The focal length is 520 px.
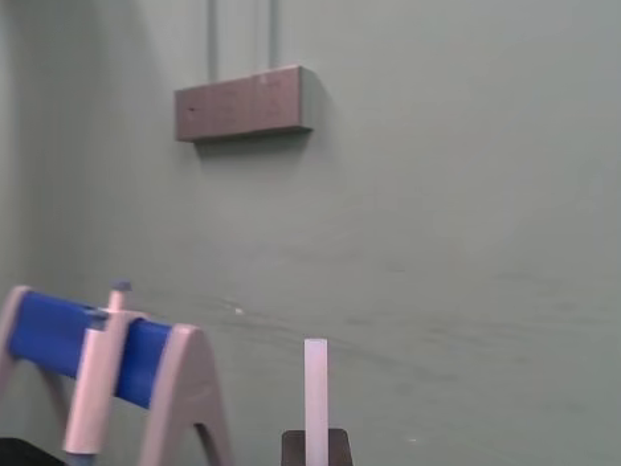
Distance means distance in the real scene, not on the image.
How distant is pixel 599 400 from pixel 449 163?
321 millimetres

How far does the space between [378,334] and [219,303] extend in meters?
0.301

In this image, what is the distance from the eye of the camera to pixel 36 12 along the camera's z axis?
118.2 centimetres

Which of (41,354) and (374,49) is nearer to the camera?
(41,354)

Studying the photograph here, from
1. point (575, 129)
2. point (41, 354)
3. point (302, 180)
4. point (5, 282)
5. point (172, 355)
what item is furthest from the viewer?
point (5, 282)

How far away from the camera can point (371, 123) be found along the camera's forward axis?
0.726m

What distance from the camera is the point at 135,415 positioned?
39.61 inches

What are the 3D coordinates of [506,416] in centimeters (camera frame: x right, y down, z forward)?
(23.8, 22.4, 63.4)

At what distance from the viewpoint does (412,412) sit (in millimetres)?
701

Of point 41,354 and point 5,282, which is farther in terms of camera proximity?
point 5,282

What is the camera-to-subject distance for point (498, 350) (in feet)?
2.097

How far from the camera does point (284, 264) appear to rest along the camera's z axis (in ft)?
2.666

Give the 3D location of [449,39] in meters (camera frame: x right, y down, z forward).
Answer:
(0.172, -0.240, 0.665)

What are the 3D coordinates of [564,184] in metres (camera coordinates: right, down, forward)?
(0.283, -0.053, 0.598)

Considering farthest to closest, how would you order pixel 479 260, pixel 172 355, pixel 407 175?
pixel 407 175 > pixel 479 260 > pixel 172 355

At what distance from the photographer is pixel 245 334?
85.9 centimetres

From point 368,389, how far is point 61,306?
42.9 cm

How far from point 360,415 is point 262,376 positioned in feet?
0.597

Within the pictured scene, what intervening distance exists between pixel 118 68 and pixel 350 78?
0.528 meters

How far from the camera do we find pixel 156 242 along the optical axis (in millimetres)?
973

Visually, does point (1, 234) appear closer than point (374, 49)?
No

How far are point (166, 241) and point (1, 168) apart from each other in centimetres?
64.9

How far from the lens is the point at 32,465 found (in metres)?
0.701
